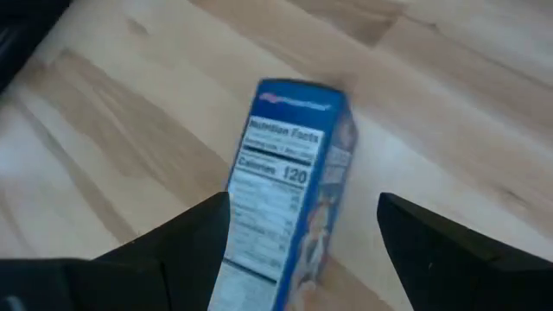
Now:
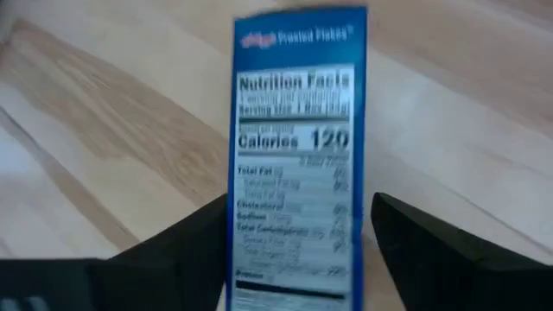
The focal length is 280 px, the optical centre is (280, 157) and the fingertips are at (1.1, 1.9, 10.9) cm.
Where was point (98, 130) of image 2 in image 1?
[125, 151]
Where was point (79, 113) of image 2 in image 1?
[110, 137]
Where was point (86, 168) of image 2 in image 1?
[110, 182]
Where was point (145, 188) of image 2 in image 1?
[160, 204]
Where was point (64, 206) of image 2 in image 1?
[83, 210]
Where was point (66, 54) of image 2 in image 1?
[105, 84]
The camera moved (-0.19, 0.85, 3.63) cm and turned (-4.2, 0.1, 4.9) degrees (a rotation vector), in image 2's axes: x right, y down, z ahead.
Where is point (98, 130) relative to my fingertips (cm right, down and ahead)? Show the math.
Match in image 1: (125, 151)
Lens distortion: small
With the camera's turn undone = (125, 151) rotated by (4.2, -0.1, -4.9) degrees = (123, 144)
Shift in x = 123 - 98 = 25 px
Pixels from centre = 123 - 280 = -157 px
Depth = (focal length * move right - pixels from centre * move ahead) / shift = (280 * (-0.19) - (-157) * 3.63) / 25 = (-53.2 - (-569.91)) / 25 = 516.71 / 25 = 20.7 cm
Right of the camera = (x - centre x) * depth / focal length = (98 - 280) * 20.7 / 280 = -13.5 cm
Down from the camera = (y - centre y) * depth / focal length = (130 - 157) * 20.7 / 280 = -2.0 cm
Offset = (right, down, depth) - fingertips = (-13.5, -2.0, 20.7) - (1.1, 1.9, 10.9) = (-14.6, -3.9, 9.8) cm
Would closing now pinch that exact spot? no
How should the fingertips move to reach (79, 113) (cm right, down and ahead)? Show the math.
Match in image 1: (110, 137)
Lens distortion: small
With the camera's turn undone = (110, 137) rotated by (4.2, -0.1, -4.9) degrees = (106, 131)
Shift in x = 106 - 79 = 27 px
Pixels from centre = 106 - 280 = -174 px
Depth = (focal length * move right - pixels from centre * move ahead) / shift = (280 * (-0.19) - (-174) * 3.63) / 27 = (-53.2 - (-631.62)) / 27 = 578.42 / 27 = 21.4 cm
Right of the camera ≈ -15.6 cm
Down from the camera ≈ -3.4 cm
Offset = (right, down, depth) - fingertips = (-15.6, -3.4, 21.4) - (1.1, 1.9, 10.9) = (-16.7, -5.3, 10.5) cm
Would closing now pinch that exact spot? no
